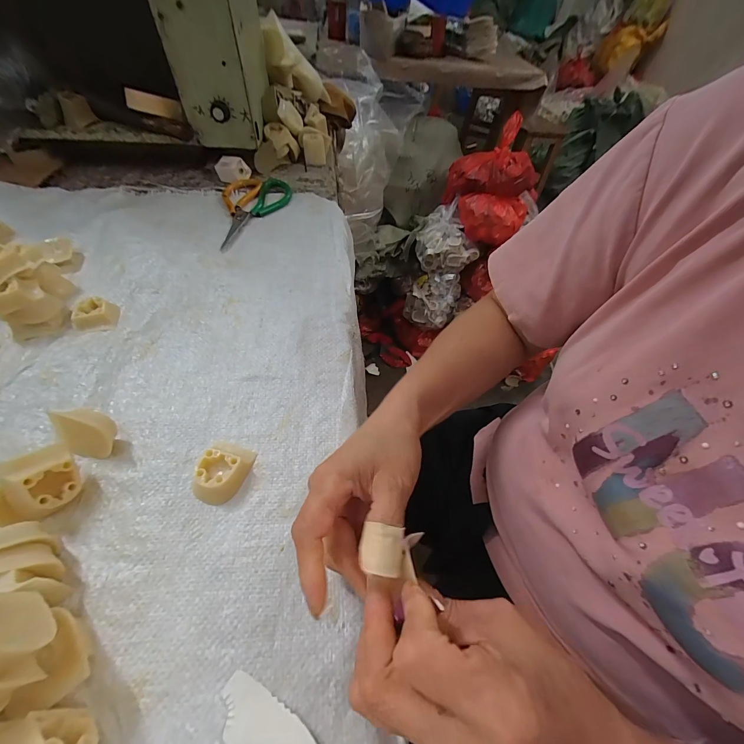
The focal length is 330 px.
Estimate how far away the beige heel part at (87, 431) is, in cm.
26.0
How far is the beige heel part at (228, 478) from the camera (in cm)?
26.1
